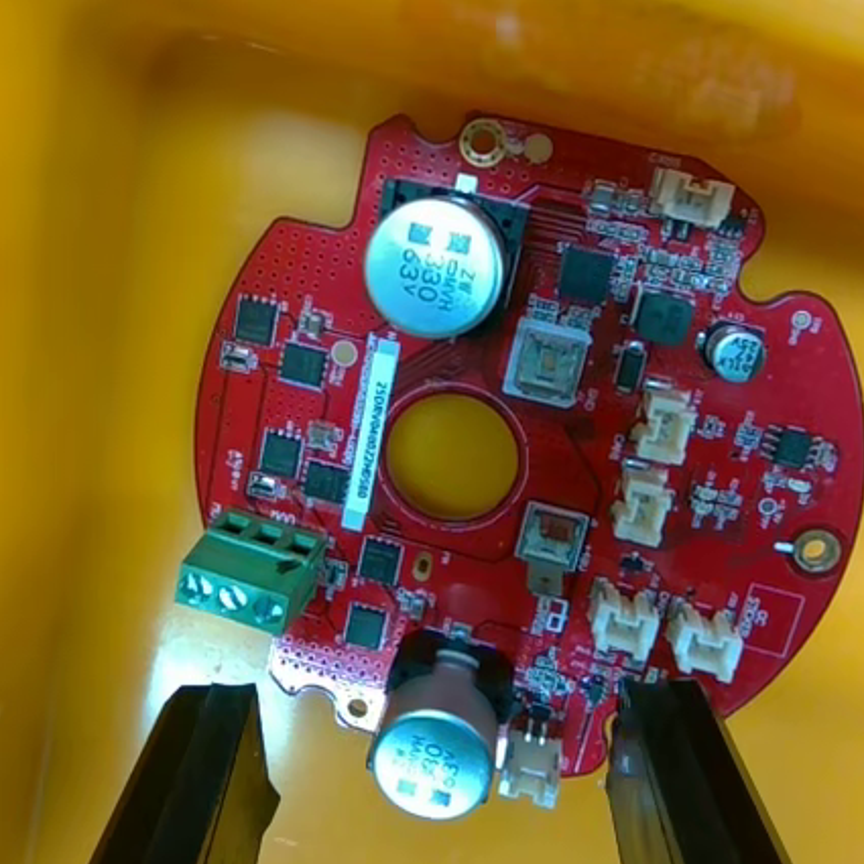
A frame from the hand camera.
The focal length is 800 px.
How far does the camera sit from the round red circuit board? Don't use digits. Eleven centimetres
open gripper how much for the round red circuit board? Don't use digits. Nine centimetres
